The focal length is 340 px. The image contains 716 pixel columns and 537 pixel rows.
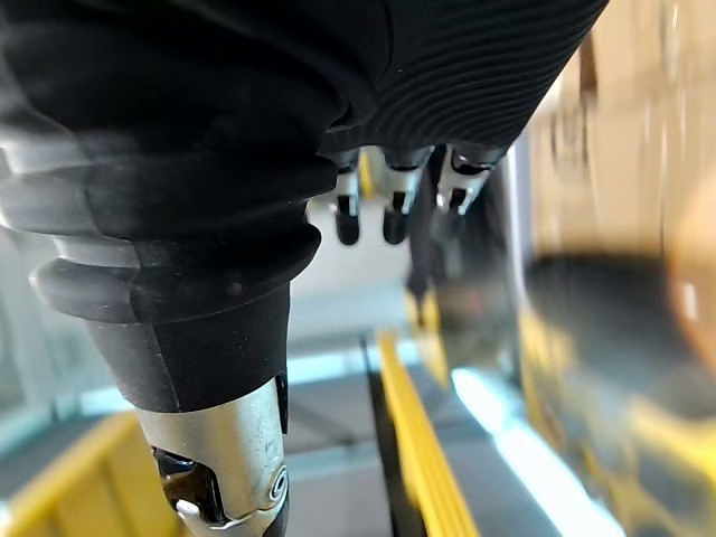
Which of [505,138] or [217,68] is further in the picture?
[505,138]

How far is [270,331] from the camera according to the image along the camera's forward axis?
0.237 feet

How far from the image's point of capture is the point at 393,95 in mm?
67

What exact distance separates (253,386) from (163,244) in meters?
0.036

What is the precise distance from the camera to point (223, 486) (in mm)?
80

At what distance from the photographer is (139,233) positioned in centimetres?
5.1

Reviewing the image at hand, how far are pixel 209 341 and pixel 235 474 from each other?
0.037 metres

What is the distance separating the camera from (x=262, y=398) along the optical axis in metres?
0.078

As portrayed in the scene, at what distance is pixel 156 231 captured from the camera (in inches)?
2.02

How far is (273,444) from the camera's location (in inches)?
3.39

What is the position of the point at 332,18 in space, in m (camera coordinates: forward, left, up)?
(0.050, 0.002, 0.040)

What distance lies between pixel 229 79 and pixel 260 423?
0.230 feet

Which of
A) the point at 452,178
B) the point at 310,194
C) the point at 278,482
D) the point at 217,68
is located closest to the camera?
the point at 217,68

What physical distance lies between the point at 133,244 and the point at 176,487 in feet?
0.188

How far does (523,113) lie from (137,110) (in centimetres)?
7.8

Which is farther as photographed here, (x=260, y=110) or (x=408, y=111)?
(x=408, y=111)

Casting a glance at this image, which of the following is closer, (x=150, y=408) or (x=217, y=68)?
(x=217, y=68)

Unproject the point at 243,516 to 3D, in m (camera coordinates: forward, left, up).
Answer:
(0.085, 0.026, -0.059)

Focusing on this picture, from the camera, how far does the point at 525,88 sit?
0.069 m

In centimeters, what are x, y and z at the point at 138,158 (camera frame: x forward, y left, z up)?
(4.8, 3.0, 1.8)

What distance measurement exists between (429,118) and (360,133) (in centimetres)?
1.7

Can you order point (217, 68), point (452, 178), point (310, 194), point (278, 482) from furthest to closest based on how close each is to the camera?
point (452, 178) → point (278, 482) → point (310, 194) → point (217, 68)

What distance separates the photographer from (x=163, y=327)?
2.38 inches
